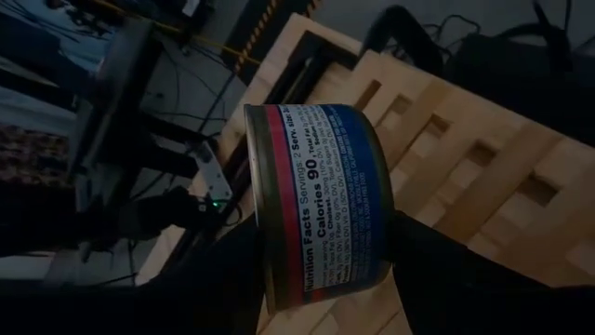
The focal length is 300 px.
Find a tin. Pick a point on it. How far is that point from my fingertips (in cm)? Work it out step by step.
Where the fingertips would meet: pixel (330, 220), depth ≈ 10.9 cm
Tin: pixel (316, 205), depth ≈ 8.9 cm
Forward = object depth - fingertip depth = 8.9 - 10.9 = -2.0 cm
Right of the fingertips ≈ -0.6 cm
Down from the fingertips ≈ -0.8 cm
Total distance = √(forward² + right² + down²) = √((-2.0)² + (-0.6)² + (-0.8)²) = 2.2 cm
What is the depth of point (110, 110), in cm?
88.0
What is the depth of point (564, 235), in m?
0.12
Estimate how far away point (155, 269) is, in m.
0.74
